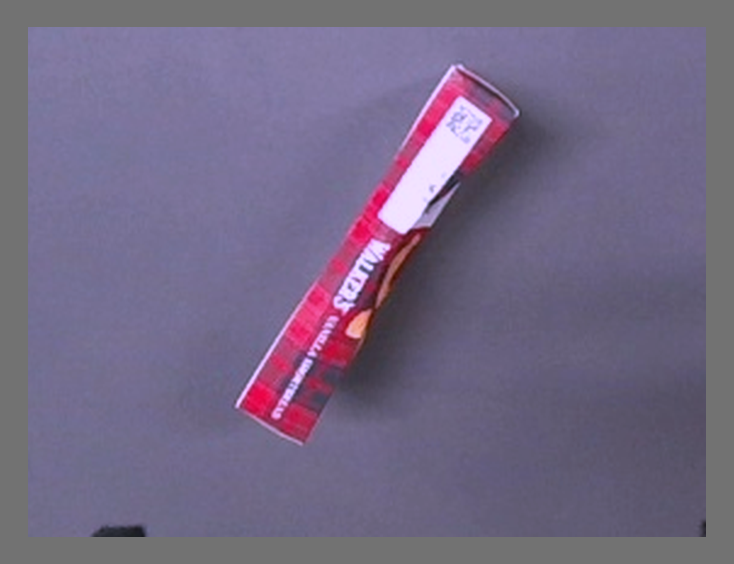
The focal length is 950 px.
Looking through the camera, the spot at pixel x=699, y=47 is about 53 cm away.
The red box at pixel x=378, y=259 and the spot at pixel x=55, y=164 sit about 22 cm from each other.
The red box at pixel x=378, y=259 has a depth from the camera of 50 cm.
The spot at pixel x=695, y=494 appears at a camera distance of 59 cm.
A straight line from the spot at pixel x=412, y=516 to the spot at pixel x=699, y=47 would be 34 cm long.
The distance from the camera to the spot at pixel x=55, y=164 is 59 cm.
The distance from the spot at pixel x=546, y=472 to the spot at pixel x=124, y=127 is 34 cm.
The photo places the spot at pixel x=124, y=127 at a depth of 58 cm.
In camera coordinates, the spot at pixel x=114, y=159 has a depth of 59 cm.
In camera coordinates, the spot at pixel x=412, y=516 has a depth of 61 cm.
